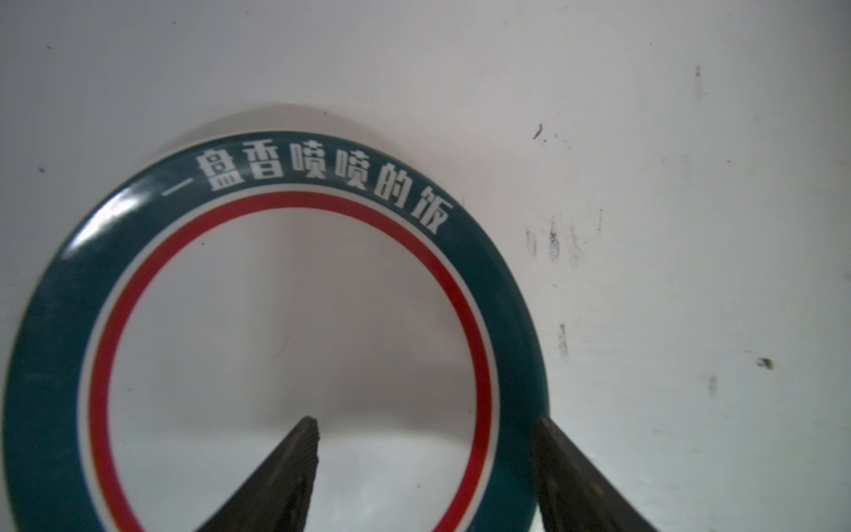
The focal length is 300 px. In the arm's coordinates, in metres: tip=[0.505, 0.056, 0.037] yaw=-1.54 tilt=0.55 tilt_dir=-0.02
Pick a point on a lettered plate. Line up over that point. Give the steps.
Lettered plate: at (279, 281)
Going straight down, the gripper lands at: (419, 406)
Offset right in the picture ≈ -0.053 m
Offset up in the picture ≈ 0.046 m
Picture right, in the arm's axes = (cos(yaw), sin(yaw)) = (cos(-1.54), sin(-1.54)) = (0.031, -1.000)
Picture up, in the arm's axes = (-sin(yaw), cos(yaw)) = (1.000, 0.031)
Move = offset right * picture right + offset up * picture up = -0.053 * (0.031, -1.000) + 0.046 * (1.000, 0.031) = (0.044, 0.054) m
New position = tip + move = (0.505, 0.056) + (0.044, 0.054) = (0.549, 0.110) m
Distance to move = sqrt(0.044^2 + 0.054^2) = 0.070 m
Lined up already (within 0.02 m)? 0.070 >= 0.02, so no
